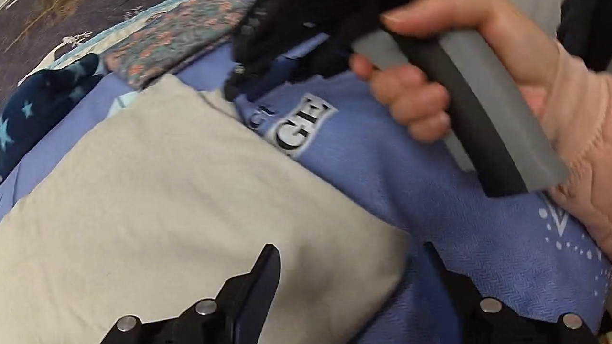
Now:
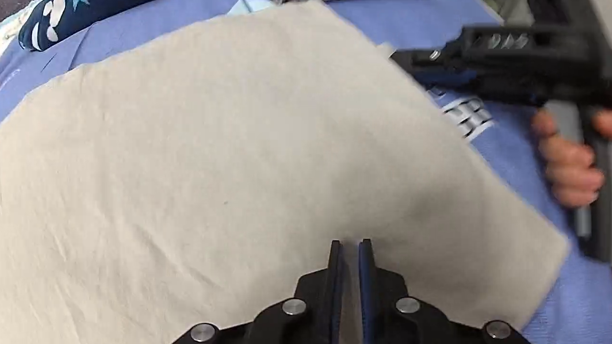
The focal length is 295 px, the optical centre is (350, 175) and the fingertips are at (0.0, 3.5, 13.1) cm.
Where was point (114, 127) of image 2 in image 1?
[47, 242]
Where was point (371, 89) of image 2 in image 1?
[200, 142]
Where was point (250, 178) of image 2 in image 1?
[122, 251]
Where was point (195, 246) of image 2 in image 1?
[100, 310]
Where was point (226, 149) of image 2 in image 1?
[108, 234]
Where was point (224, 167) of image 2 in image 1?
[108, 248]
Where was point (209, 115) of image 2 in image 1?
[97, 212]
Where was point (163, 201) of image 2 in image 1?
[79, 285]
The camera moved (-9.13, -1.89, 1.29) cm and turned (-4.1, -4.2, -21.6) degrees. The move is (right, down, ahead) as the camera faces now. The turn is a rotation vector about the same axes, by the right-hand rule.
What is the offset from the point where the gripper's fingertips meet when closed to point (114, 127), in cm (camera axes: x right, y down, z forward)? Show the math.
In image 1: (47, 242)
Lens distortion: too large to triangulate
Estimated depth ~ 14.6 cm
Right of the camera ~ -15.5 cm
Down from the camera ~ -3.1 cm
From the fingertips = (right, down, depth) - fingertips = (-15.5, -3.1, 14.6) - (0.0, 3.5, 13.1) = (-15.5, -6.6, 1.5) cm
Is that point where the fingertips would close? no
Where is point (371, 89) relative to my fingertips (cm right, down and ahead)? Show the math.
In image 1: (200, 142)
Lens distortion: too large to triangulate
Estimated depth ~ 18.9 cm
Right of the camera ~ 1.4 cm
Down from the camera ~ -5.7 cm
From the fingertips = (right, down, depth) - fingertips = (1.4, -5.7, 18.9) - (0.0, 3.5, 13.1) = (1.4, -9.2, 5.8) cm
Is that point where the fingertips would close? no
